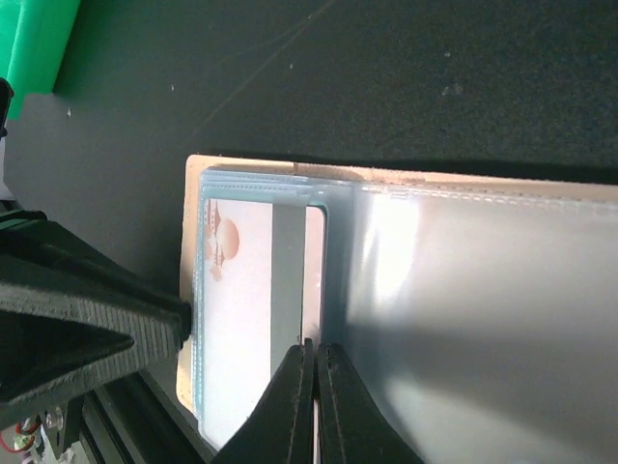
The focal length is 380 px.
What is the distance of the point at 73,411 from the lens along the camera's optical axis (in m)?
0.25

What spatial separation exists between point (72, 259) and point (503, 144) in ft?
0.49

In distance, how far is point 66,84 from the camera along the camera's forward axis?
0.29m

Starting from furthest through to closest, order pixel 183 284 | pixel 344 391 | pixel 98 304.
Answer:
1. pixel 183 284
2. pixel 98 304
3. pixel 344 391

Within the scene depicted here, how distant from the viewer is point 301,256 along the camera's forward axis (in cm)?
10.3

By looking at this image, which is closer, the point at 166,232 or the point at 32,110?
the point at 166,232

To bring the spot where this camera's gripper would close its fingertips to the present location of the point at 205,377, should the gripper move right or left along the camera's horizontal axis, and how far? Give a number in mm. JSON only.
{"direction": "left", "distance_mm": 40}

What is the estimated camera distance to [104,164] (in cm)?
23.0

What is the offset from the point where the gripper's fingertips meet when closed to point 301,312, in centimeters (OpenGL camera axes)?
(-0.4, 1.1, -0.9)

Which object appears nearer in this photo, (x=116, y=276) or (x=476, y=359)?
(x=476, y=359)

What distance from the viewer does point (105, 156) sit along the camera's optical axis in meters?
0.23

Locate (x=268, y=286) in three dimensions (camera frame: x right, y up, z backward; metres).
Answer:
(-0.011, -0.016, -0.112)

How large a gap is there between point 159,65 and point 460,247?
16.5 centimetres

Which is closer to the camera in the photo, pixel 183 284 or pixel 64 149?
pixel 183 284

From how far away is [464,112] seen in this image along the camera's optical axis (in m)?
0.08

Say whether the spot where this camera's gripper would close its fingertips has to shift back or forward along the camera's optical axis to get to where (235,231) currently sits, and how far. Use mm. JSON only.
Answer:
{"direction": "forward", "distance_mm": 27}

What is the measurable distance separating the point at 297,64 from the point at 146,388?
0.621 ft

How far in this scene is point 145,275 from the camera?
19.1 cm

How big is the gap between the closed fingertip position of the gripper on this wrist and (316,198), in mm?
43

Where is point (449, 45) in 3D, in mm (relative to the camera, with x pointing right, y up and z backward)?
(33, 42, -84)

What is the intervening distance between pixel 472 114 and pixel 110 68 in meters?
0.22

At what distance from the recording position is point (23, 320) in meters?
0.14

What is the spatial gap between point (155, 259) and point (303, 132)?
0.354 feet

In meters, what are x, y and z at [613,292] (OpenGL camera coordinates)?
(0.055, -0.011, -0.067)

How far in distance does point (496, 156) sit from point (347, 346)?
2.40 inches

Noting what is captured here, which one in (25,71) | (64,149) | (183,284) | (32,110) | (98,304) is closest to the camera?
(98,304)

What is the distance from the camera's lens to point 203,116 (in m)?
0.15
